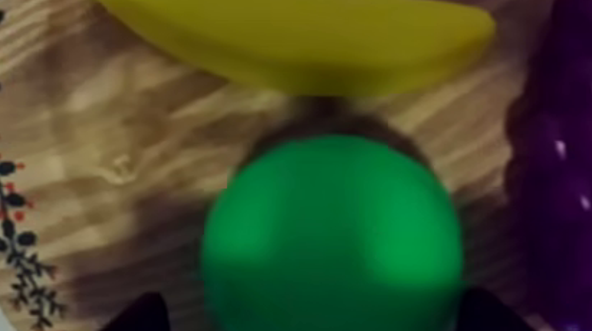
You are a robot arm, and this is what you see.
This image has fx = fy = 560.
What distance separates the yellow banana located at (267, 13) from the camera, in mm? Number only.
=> 132
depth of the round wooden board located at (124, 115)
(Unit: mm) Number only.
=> 167
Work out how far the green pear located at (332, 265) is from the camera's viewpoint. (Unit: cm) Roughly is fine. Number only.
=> 12
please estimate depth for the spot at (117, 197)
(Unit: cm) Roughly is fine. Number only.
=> 17
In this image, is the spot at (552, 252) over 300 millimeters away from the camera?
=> No
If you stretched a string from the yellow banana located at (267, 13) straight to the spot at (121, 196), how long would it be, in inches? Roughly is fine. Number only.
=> 3
